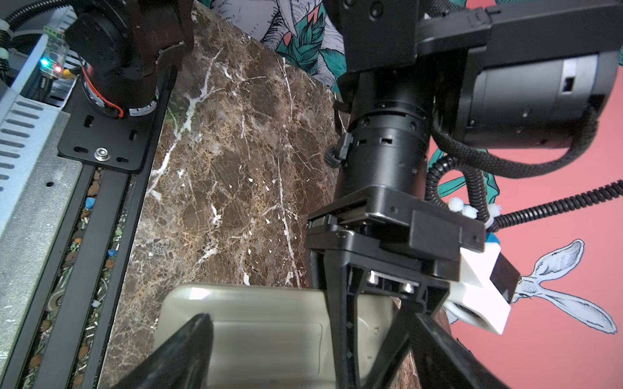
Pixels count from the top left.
If you stretched a string from the spot at pixel (476, 101) straight to the spot at pixel (193, 58), how long would it be? Measure in centimetres.
41.7
I'm checking: the spot at pixel (193, 58) further than 20 cm from the camera?
yes
I'd like the distance from the camera to the spot at pixel (274, 259). Measure in centimetres.
33.9
What distance separates the spot at pixel (476, 101) from the camera? Measure in centimetres.
11.7
20 cm — is the spot at pixel (338, 228) closer than that to the camera?
yes
Estimate the distance from the camera to the spot at pixel (382, 290). Measure in centimetres.
11.3
